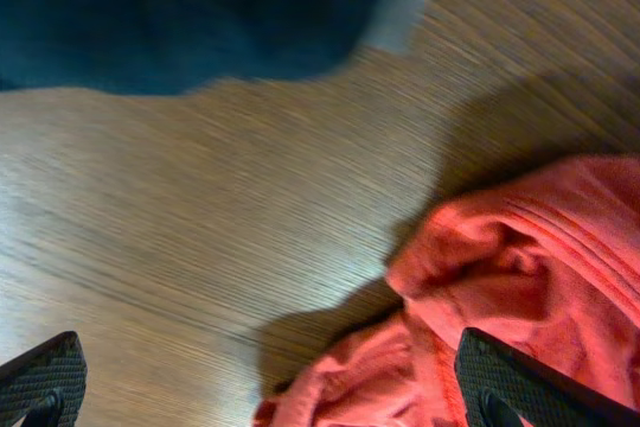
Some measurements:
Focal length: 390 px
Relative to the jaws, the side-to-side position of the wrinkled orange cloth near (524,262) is 0.097m to the right.
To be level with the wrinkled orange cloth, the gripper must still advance 0.053m.
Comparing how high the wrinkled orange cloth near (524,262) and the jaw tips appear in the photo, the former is higher.
